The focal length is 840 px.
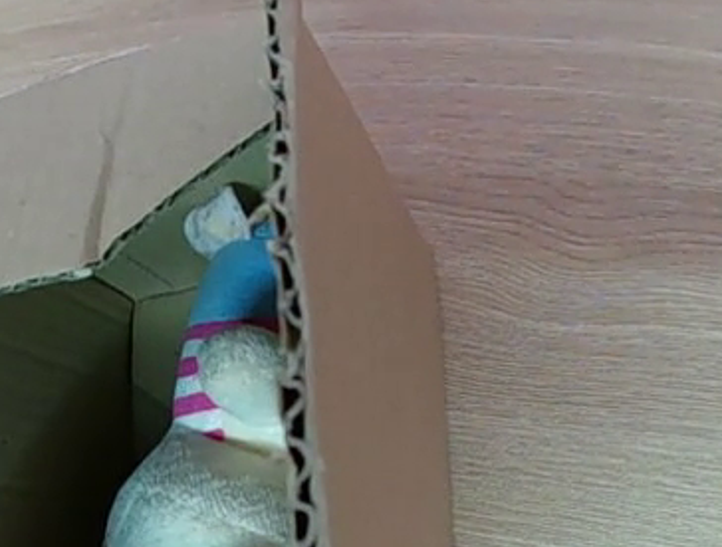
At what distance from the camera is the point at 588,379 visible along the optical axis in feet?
0.959

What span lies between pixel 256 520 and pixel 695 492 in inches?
6.26

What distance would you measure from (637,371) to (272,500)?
0.485 ft

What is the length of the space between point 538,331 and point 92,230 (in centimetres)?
18.5

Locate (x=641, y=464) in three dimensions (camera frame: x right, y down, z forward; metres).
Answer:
(0.100, 0.065, 0.277)

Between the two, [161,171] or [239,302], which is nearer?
[161,171]

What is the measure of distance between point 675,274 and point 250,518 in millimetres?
181

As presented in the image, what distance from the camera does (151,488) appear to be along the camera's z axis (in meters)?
0.214

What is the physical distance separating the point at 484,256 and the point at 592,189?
0.050 meters

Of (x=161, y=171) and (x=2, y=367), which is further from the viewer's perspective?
(x=2, y=367)

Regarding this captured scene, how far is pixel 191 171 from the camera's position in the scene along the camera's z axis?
0.555 feet

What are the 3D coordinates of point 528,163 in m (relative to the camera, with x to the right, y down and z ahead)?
(0.066, -0.044, 0.324)

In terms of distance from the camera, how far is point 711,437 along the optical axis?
27.2 cm

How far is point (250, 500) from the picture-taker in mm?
207

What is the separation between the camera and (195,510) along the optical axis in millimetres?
207

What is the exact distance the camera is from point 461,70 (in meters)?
0.346

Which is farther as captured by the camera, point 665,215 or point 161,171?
point 665,215

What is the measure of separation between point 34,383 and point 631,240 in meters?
0.221

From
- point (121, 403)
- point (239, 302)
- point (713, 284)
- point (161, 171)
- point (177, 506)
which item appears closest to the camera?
point (161, 171)

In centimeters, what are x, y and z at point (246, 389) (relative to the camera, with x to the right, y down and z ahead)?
(-3.1, 3.1, 22.3)

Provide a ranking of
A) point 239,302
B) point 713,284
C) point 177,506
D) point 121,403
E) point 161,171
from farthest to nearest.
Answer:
1. point 121,403
2. point 713,284
3. point 239,302
4. point 177,506
5. point 161,171

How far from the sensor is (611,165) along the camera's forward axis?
313mm

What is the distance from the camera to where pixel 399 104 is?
35.1cm
